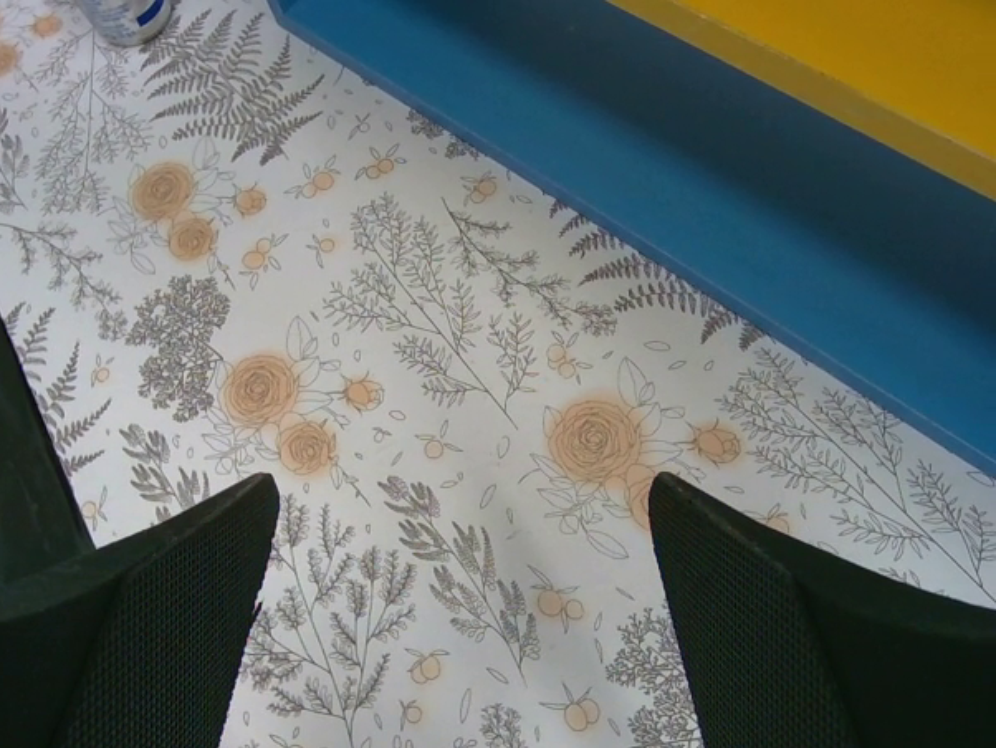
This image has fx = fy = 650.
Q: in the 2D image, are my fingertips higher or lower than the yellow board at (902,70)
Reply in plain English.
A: The fingertips are lower in the 2D image.
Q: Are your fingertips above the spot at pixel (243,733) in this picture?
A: Yes.
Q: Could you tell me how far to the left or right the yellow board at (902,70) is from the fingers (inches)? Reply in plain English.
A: The side offset from the fingertips to the yellow board at (902,70) works out to 5.0 inches right.
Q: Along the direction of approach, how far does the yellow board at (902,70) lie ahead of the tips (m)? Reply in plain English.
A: Counting only the direction the gripper points, the yellow board at (902,70) is ahead of the jaw tips by 0.113 meters.
